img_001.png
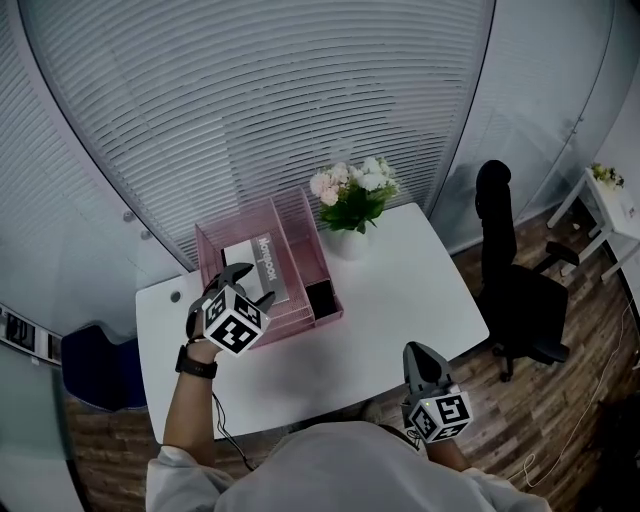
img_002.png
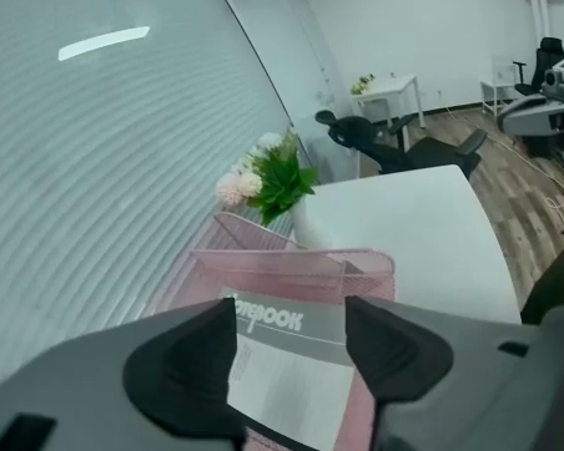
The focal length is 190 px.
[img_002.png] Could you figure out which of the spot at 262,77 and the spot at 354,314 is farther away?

the spot at 262,77

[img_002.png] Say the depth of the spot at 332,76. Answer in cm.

170 centimetres

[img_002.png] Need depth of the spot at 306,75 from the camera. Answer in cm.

101 centimetres

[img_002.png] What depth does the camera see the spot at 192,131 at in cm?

38 centimetres

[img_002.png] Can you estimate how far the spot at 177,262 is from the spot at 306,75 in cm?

130 centimetres

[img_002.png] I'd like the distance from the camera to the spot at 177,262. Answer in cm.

33 centimetres

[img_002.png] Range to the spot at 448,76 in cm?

173 centimetres

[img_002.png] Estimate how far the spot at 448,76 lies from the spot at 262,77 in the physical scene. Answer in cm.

329 centimetres

